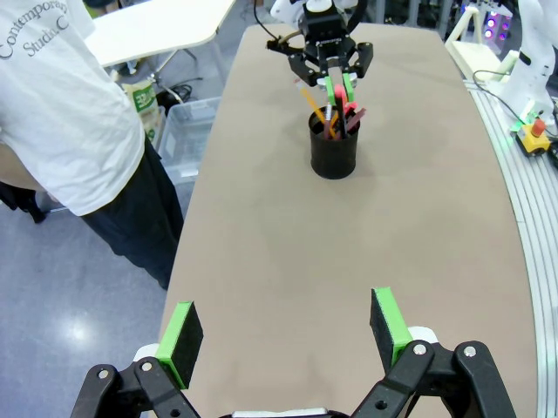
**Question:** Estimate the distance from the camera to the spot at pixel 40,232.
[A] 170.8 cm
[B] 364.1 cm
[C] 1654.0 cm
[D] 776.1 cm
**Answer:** [A]

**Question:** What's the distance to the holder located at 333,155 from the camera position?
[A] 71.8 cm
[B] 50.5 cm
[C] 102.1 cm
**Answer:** [B]

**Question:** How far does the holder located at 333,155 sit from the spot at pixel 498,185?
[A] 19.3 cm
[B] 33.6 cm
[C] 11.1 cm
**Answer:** [B]

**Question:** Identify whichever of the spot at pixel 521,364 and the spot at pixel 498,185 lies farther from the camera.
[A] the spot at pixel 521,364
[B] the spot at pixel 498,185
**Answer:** [B]

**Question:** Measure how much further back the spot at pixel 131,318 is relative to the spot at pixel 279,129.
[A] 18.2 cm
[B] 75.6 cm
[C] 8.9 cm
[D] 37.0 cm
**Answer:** [B]

